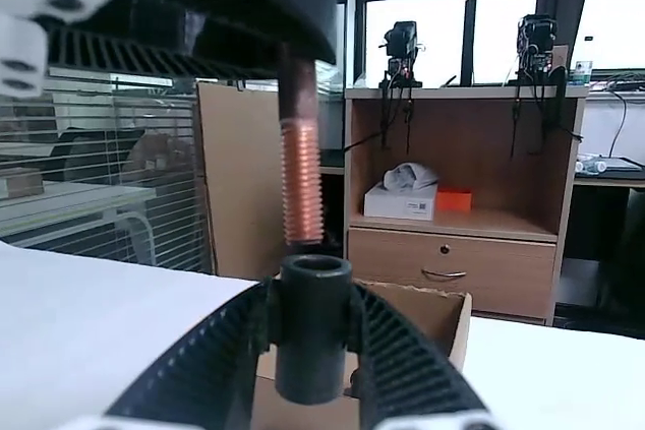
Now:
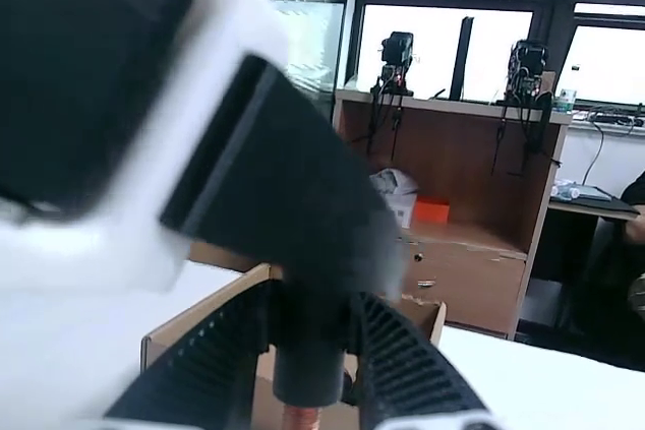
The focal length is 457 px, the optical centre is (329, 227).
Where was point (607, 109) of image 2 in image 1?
[627, 76]
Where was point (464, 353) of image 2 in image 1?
[494, 342]
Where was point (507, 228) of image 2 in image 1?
[533, 210]
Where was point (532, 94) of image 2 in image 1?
[544, 70]
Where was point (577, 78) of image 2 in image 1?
[591, 48]
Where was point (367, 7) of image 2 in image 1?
[368, 4]
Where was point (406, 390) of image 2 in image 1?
on the gripper
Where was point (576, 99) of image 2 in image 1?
[592, 69]
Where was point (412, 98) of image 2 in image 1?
[421, 88]
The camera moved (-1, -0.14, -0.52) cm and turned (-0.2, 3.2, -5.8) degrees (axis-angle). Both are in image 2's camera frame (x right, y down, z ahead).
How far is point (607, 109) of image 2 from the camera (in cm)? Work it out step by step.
In image 1: (627, 76)
Lens distortion: small
Corrected for the turn = (627, 76) rotated by (0.2, -3.2, 5.8) degrees = (605, 108)
Shift in x = 605 - 607 = -2 px, too small to triangulate
Depth ~ 189.2 cm
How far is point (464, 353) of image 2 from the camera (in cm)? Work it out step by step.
In image 1: (494, 342)
Lens distortion: small
Corrected for the turn = (494, 342) rotated by (0.2, -3.2, 5.8) degrees = (454, 353)
Shift in x = 454 - 464 = -10 px
Pixels from centre = 454 - 329 = 125 px
Depth = (focal length * move right - pixels from centre * move ahead) / shift = (457 * (-1) - 125 * (-0.52)) / (-10) = (-457 - (-65)) / (-10) = -392 / (-10) = 39.2 cm
